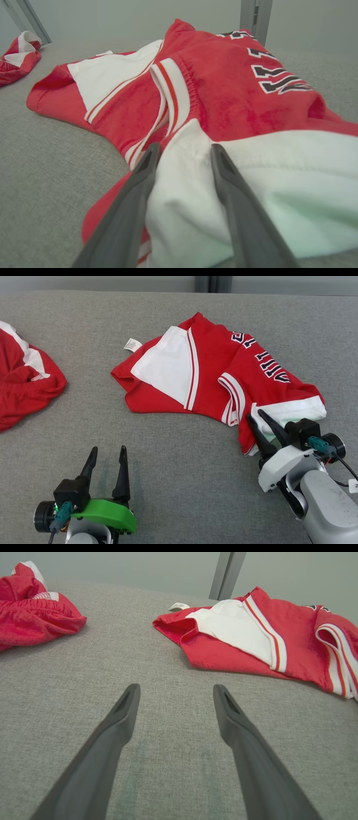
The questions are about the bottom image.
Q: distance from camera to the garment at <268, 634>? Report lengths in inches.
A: Somewhere near 9.3 in.
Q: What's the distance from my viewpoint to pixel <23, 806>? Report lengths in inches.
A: Somewhere near 4.1 in.
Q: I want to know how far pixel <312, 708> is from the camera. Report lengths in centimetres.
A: Approximately 18.6 cm.
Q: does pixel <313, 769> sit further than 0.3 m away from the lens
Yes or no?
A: no
